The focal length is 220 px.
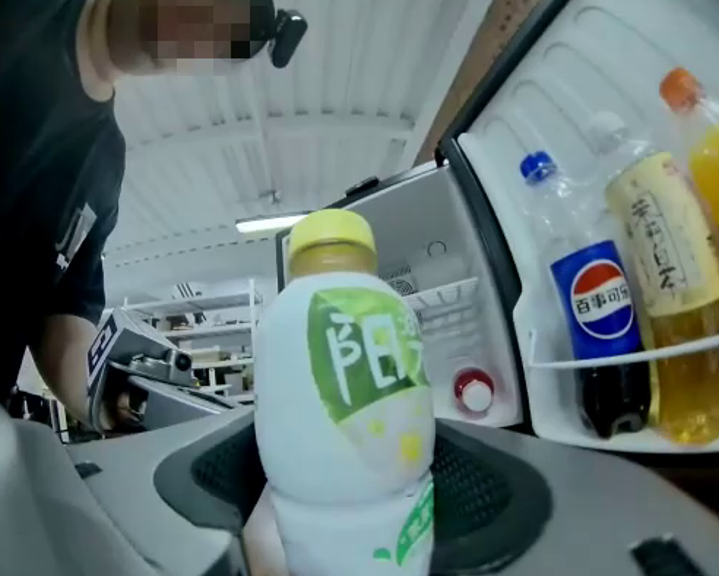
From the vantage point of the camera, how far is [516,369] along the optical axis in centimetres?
25.1

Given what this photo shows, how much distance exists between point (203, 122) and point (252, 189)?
101.0 cm

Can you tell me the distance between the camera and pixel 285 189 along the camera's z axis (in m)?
2.597

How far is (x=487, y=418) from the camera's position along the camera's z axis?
0.267 metres

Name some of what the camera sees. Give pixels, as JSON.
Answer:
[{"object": "Pepsi bottle", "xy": [599, 319]}, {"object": "yellow-capped white bottle", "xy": [342, 358]}, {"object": "drink", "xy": [342, 418]}]

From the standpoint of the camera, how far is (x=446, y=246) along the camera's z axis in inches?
21.40

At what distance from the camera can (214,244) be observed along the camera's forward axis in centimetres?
302.4

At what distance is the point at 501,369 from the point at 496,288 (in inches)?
5.03

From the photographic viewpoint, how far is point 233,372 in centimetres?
260.6

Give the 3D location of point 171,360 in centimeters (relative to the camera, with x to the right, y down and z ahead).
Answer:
(-19.1, 7.1, 17.5)

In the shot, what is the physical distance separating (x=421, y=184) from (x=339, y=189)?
8.721ft

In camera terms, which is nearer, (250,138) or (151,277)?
(250,138)

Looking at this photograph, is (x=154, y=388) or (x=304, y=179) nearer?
(x=154, y=388)

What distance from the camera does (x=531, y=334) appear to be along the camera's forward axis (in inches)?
6.99

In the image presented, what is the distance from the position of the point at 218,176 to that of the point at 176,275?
203.5 cm

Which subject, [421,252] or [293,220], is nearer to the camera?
[421,252]

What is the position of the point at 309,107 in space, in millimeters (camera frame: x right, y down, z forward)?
(-438, -1638, 1681)

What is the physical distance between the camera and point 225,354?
8.482 ft
